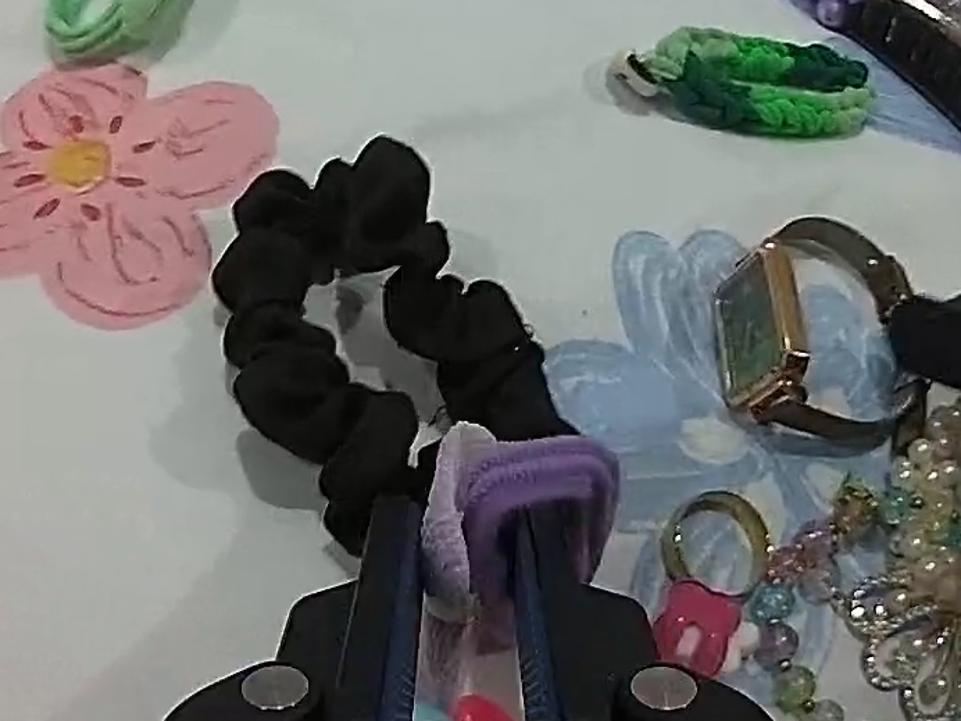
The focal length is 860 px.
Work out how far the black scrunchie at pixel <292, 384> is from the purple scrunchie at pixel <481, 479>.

About 42 mm apart.

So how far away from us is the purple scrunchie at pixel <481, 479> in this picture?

117 mm from the camera.

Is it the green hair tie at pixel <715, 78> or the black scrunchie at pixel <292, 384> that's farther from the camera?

That's the green hair tie.

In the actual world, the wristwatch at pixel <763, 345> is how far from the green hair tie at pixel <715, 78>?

Somewhere around 84 mm.

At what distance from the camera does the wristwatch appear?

It's 175 mm away.

